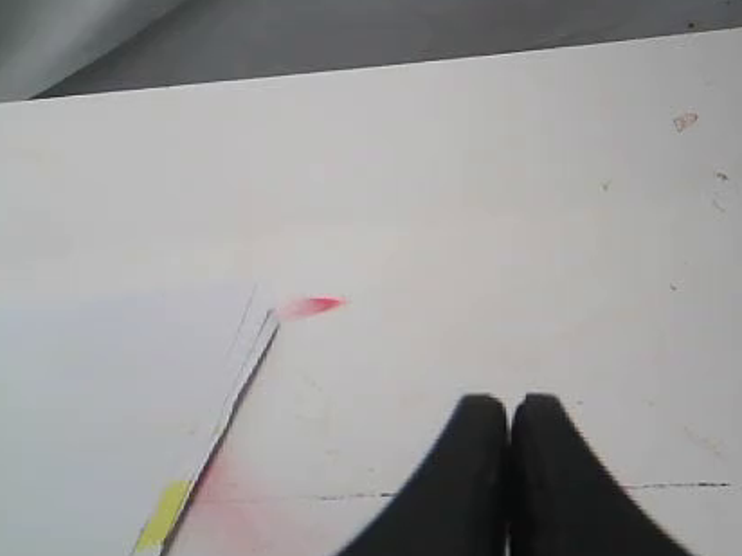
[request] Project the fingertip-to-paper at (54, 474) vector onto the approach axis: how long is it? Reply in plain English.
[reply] The remaining forward travel before the fingers are even with the paper at (54, 474) is 0.215 m.
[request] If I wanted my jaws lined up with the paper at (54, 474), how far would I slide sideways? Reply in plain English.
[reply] Compared with the fingertips, the paper at (54, 474) sits off to the side by 0.180 m left.
